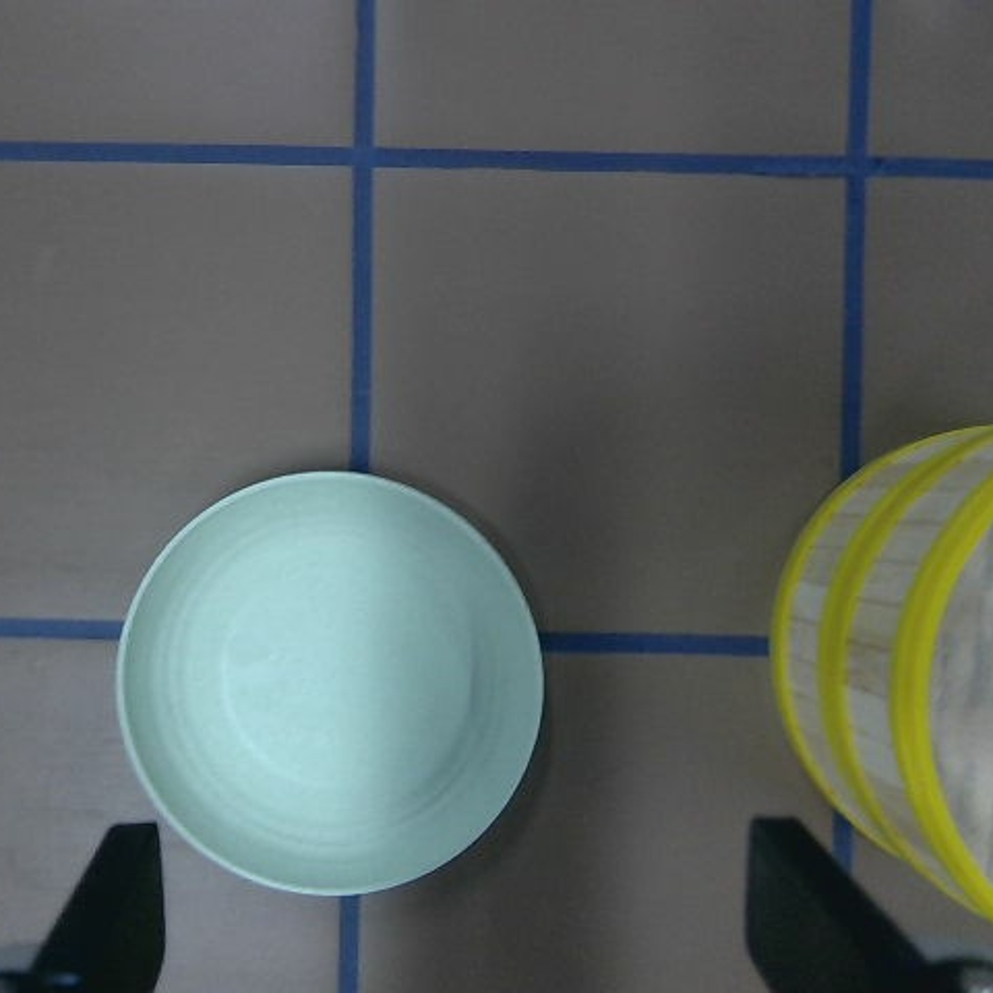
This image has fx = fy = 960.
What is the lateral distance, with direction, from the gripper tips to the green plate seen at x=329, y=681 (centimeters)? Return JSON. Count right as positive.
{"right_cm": -3.5}
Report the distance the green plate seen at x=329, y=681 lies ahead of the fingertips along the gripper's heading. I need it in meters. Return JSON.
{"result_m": 0.328}
